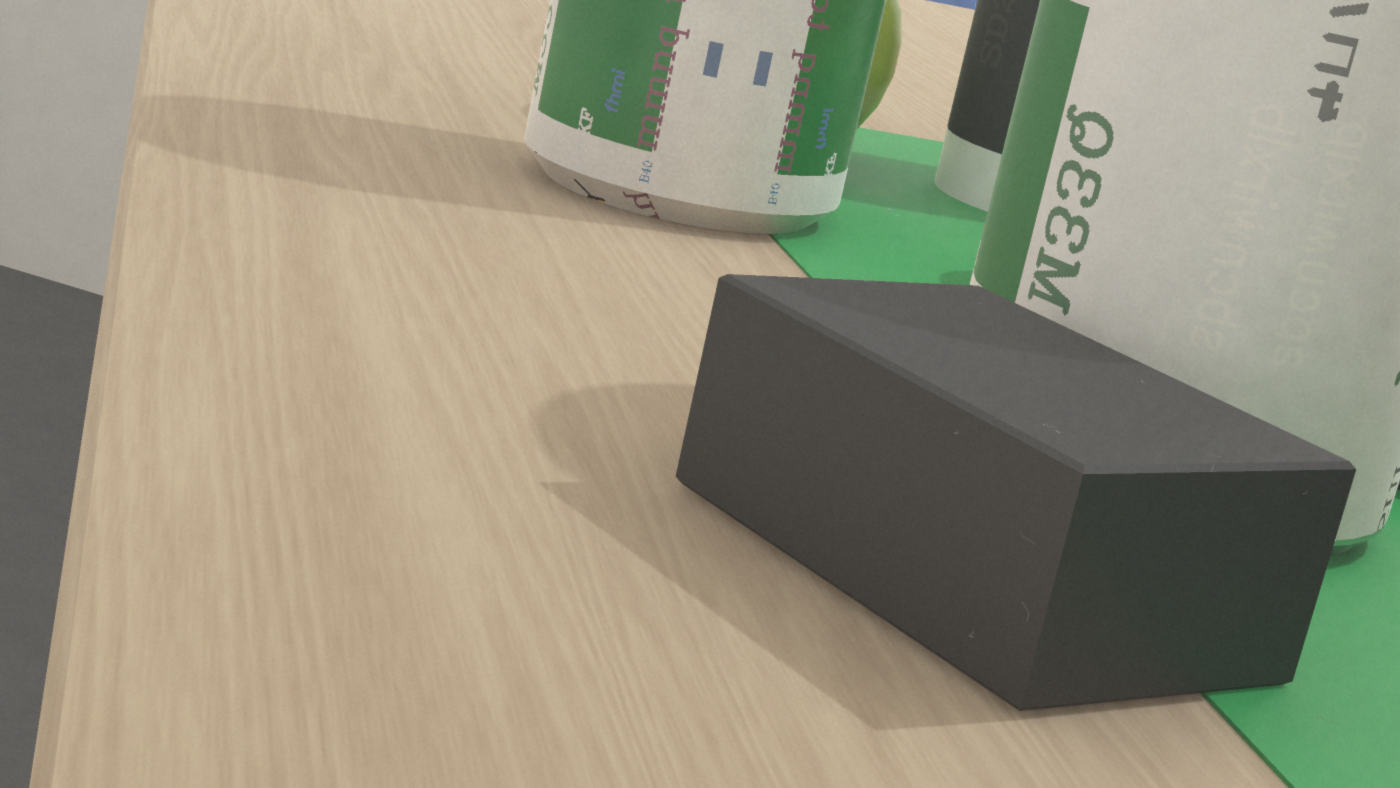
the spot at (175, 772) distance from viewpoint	22.3 cm
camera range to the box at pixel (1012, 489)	28.1 cm
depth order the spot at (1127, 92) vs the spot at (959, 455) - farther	the spot at (1127, 92)
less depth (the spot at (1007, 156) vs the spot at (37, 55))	the spot at (1007, 156)
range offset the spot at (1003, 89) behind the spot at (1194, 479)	31.1 cm
